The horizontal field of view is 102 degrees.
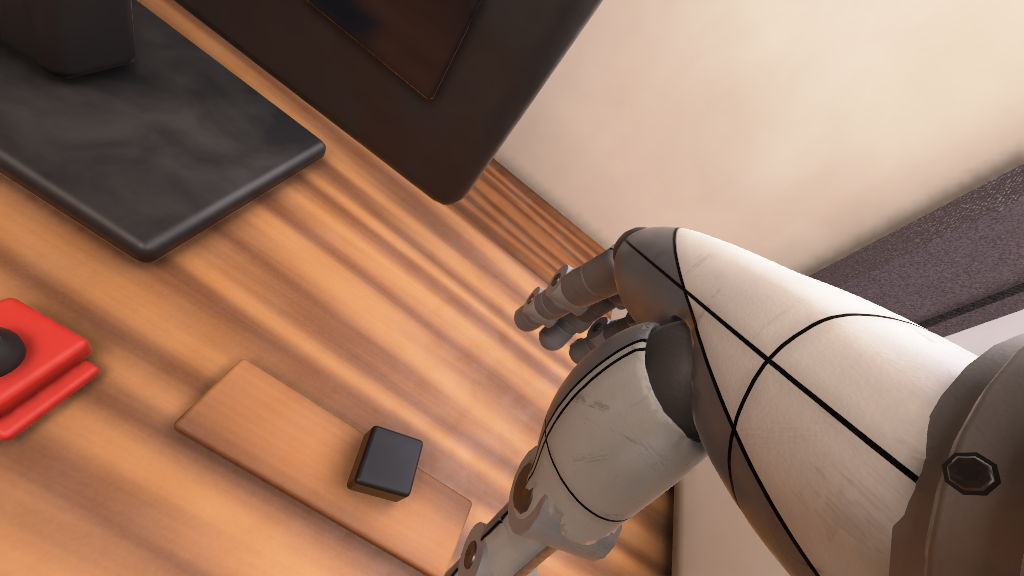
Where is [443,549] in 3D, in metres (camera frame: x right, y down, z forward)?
(-0.043, 0.165, 0.263)

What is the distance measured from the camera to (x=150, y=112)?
11.75 inches

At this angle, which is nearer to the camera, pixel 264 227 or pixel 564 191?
pixel 264 227

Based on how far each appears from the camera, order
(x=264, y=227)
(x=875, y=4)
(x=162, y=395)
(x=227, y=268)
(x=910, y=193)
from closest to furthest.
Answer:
(x=162, y=395)
(x=227, y=268)
(x=264, y=227)
(x=875, y=4)
(x=910, y=193)

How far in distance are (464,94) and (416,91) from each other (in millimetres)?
26

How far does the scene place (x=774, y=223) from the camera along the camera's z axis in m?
0.95

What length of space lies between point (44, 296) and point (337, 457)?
18.3cm

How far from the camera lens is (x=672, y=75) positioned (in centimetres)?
83.3

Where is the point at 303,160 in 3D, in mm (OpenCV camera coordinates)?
(-178, -109, 355)

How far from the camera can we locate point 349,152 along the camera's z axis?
0.41 m

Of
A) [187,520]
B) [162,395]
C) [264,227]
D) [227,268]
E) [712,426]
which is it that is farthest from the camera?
[264,227]

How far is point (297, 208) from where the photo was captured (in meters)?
0.35

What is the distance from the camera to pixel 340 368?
297 millimetres

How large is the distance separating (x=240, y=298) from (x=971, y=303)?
1199mm

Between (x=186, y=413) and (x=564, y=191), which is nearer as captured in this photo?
(x=186, y=413)

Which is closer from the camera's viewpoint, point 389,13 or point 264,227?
point 389,13

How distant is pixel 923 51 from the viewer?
2.289 feet

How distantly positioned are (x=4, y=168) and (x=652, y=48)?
0.90 m

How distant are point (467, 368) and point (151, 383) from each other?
20.6 cm

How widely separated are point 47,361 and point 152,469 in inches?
2.84

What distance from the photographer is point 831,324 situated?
6.1 centimetres

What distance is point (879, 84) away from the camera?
0.74m

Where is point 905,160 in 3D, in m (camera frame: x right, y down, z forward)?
(0.756, -0.245, 0.800)
